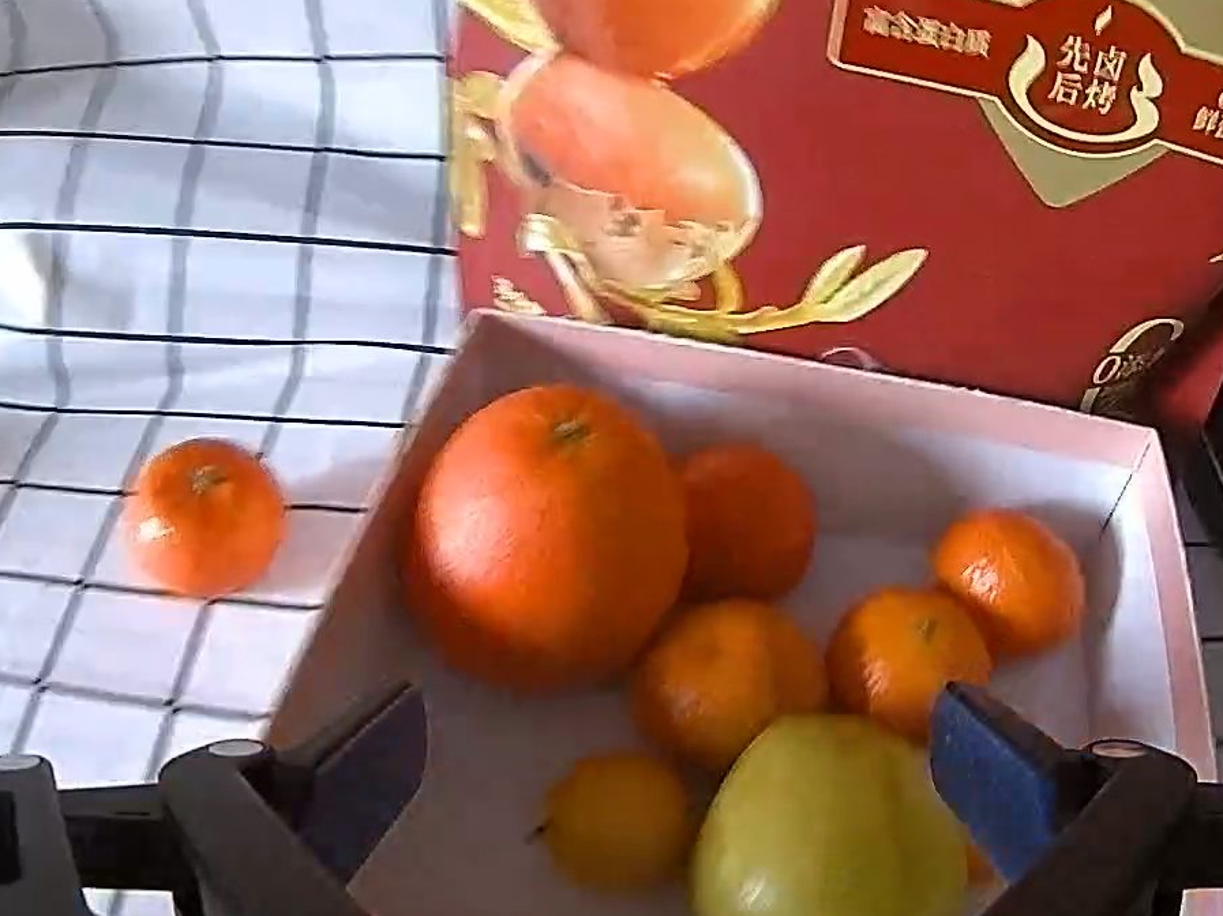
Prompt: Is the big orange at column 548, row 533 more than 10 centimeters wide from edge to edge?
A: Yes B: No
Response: B

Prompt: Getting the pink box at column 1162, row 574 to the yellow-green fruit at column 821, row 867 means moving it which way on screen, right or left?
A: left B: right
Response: A

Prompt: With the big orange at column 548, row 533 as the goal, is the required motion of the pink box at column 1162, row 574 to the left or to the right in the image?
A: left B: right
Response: A

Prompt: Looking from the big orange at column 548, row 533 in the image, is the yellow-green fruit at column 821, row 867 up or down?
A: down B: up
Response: A

